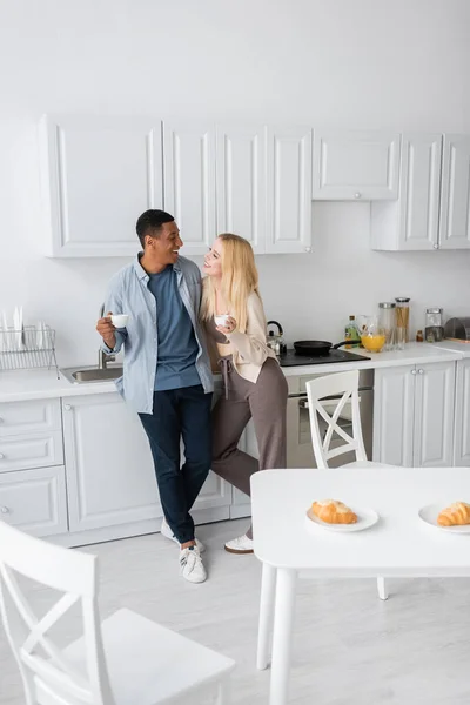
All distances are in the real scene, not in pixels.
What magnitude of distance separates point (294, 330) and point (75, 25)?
1.98 meters

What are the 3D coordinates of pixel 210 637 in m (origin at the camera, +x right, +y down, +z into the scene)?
(-0.09, 1.07, 2.81)

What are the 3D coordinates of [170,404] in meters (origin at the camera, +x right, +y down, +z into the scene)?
(-0.28, 0.23, 3.32)

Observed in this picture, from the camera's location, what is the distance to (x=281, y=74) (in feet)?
13.6

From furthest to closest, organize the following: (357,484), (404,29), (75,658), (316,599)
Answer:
1. (404,29)
2. (316,599)
3. (357,484)
4. (75,658)

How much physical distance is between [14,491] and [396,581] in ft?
5.67

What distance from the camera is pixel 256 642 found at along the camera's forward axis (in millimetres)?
2777

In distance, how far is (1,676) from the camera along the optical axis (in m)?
2.57

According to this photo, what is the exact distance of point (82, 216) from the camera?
11.3 ft

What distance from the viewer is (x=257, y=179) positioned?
3773 millimetres

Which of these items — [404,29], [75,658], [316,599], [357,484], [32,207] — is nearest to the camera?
[75,658]

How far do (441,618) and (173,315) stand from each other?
5.43ft

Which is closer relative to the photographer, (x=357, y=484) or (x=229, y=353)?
(x=357, y=484)

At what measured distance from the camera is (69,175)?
340 cm

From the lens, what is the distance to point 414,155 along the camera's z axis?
4.18 metres

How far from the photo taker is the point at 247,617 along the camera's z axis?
2945mm

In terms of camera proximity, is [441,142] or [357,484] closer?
[357,484]

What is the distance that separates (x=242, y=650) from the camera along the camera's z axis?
272 centimetres

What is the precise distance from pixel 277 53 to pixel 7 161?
1.59 metres

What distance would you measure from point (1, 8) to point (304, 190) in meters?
1.69

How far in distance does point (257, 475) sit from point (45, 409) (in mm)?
1344

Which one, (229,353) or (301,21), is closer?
(229,353)

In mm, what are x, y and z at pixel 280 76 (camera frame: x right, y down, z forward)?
(249, -1518, 4129)
